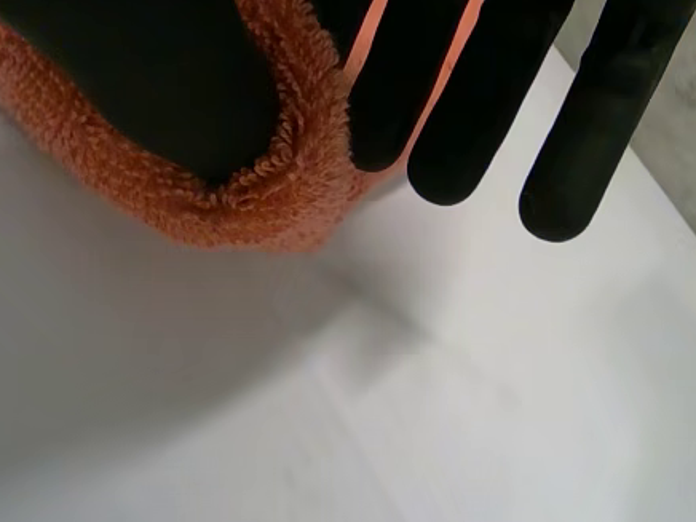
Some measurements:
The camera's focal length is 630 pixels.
Operator: how much further back is the surface at <530, 396> compared to the surface at <331, 500>
Give it in cm.
Robot: 7.3
